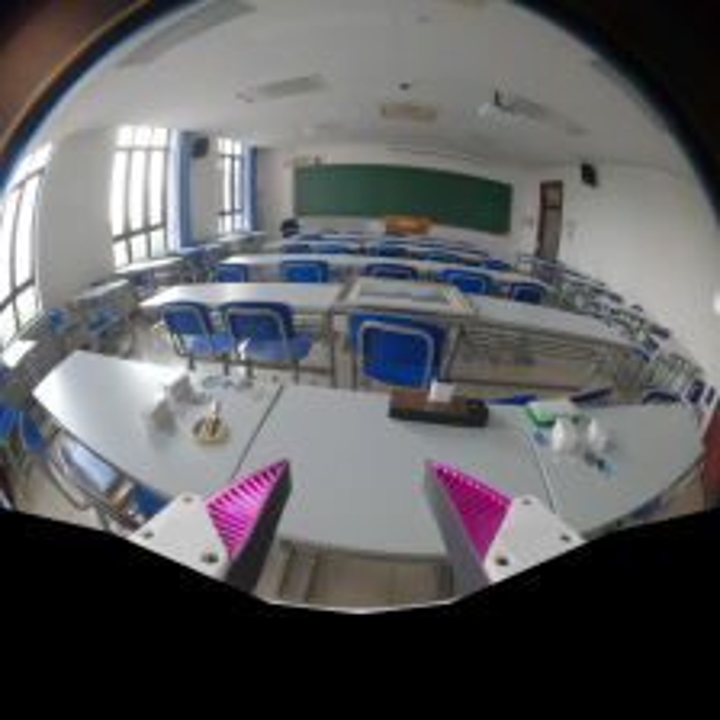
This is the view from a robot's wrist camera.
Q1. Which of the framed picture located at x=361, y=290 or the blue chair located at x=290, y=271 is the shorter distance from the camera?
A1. the framed picture

